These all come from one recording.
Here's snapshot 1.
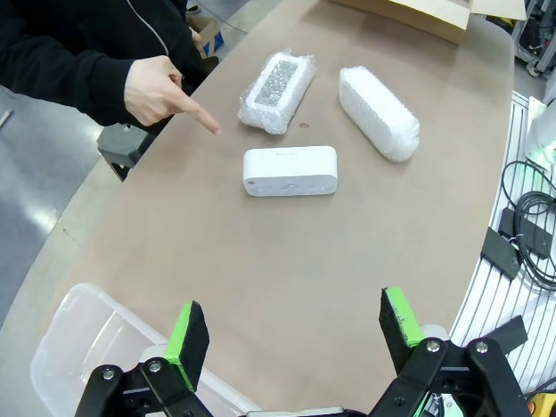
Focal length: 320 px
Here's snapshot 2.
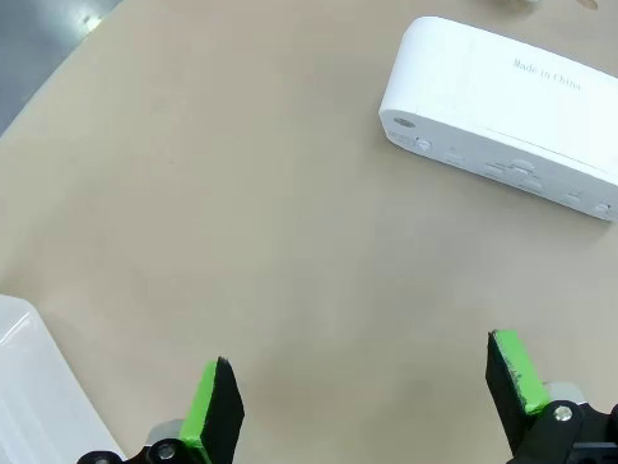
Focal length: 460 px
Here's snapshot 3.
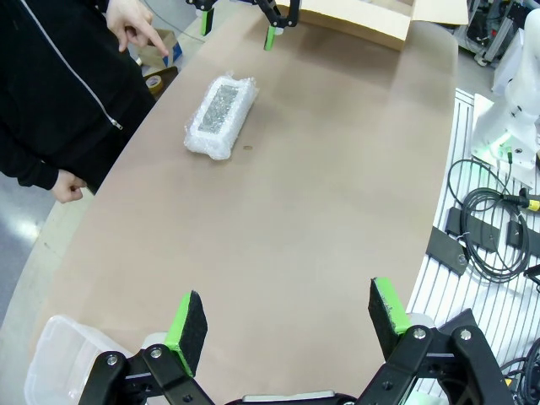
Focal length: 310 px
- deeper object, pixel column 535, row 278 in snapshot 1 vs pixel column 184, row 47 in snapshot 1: pixel column 184, row 47 in snapshot 1
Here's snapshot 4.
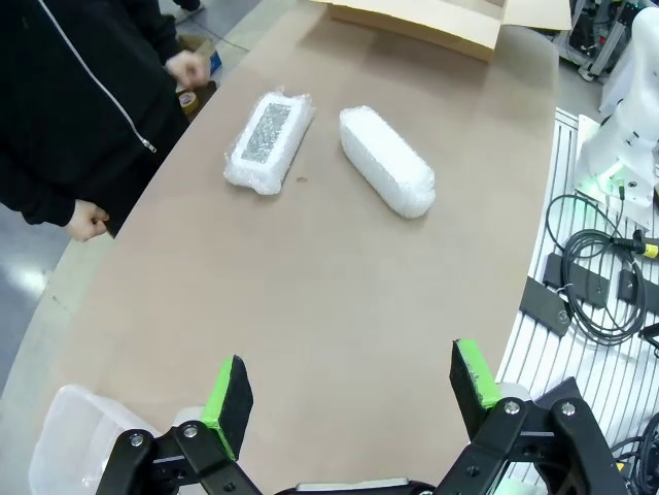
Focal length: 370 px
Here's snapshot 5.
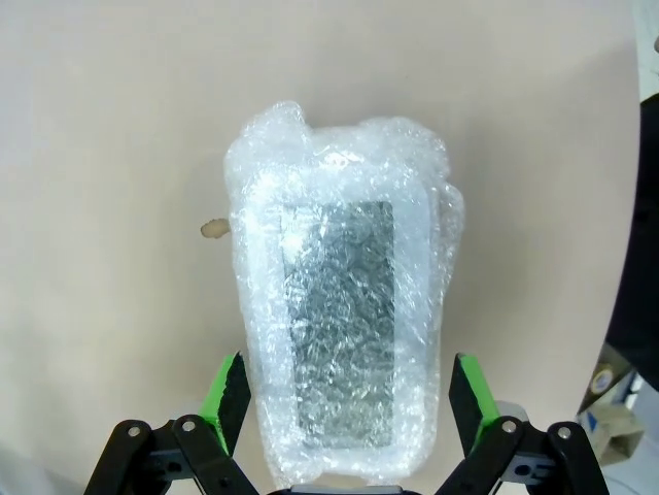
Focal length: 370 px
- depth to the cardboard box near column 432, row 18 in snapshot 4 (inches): 19.6
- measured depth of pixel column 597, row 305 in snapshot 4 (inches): 22.6
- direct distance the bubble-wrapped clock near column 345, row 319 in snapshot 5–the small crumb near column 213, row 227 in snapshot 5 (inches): 3.5
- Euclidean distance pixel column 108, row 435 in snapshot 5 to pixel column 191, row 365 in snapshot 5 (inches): 4.4
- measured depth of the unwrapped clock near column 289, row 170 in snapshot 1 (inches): 17.2
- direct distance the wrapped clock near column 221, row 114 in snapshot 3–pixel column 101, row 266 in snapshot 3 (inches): 13.7
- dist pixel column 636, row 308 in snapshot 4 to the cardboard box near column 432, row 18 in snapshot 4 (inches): 25.8
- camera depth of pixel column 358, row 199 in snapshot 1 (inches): 19.2
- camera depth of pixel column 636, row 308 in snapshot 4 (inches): 21.4
